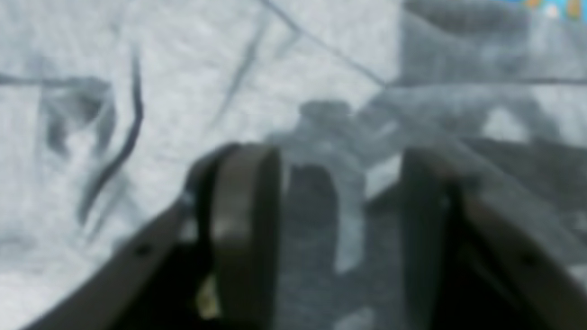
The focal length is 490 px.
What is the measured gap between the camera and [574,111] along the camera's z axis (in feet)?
0.497

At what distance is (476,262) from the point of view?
0.268ft

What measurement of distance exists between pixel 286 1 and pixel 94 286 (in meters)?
0.120

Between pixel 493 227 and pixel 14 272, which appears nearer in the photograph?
pixel 493 227

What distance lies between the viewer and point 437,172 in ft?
0.323

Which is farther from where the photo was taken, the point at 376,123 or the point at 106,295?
the point at 376,123

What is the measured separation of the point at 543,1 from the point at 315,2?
87 mm

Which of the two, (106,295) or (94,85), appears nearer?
(106,295)

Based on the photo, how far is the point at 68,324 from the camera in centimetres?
6.9

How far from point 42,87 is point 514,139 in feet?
0.524

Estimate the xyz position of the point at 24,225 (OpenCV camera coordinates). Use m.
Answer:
(-0.088, 0.020, 0.168)

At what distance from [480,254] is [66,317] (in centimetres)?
6.6

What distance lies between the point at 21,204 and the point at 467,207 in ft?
0.486

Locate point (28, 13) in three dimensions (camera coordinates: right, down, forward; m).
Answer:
(-0.089, -0.050, 0.178)

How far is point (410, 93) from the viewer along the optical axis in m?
0.156

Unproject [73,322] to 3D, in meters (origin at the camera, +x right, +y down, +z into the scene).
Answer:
(-0.030, 0.022, 0.069)

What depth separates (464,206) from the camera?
0.301 ft

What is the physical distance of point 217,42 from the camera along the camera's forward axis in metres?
0.167

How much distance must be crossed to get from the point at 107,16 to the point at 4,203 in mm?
73

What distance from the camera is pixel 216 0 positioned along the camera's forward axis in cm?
17.0

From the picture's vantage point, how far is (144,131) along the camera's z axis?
0.161m
